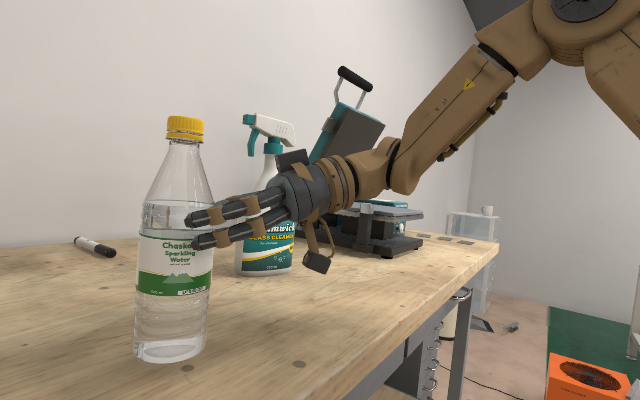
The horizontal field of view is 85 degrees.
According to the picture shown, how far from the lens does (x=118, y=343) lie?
12.99 inches

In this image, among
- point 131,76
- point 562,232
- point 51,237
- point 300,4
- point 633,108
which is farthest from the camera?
point 562,232

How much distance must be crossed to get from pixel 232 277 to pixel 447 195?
2987 millimetres

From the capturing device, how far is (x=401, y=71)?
2037 millimetres

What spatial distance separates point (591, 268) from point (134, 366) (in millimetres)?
4221

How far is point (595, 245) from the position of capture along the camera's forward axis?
11.089ft

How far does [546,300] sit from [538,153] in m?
1.532

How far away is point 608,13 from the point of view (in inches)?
10.29

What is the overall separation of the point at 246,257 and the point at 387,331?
25.9 centimetres

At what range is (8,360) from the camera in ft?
0.942

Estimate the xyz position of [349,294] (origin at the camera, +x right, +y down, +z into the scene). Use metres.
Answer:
(0.046, 0.147, 0.539)

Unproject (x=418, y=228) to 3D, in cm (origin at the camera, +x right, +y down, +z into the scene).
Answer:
(74.6, 21.6, 262.8)

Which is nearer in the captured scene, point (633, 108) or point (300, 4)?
point (633, 108)

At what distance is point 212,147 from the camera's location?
989 millimetres

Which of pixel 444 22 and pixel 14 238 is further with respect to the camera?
pixel 444 22

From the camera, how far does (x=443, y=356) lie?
89.40 inches

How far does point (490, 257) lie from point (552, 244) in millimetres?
3076

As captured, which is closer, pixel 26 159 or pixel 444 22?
pixel 26 159

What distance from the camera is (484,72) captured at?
1.081 feet

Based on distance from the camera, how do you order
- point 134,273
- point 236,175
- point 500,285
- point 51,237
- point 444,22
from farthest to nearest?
point 500,285 → point 444,22 → point 236,175 → point 51,237 → point 134,273

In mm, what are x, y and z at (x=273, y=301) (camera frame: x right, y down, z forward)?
(-64, 140, 478)

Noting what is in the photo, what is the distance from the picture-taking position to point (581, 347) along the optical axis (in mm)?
2620

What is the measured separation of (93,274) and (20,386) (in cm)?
28.9
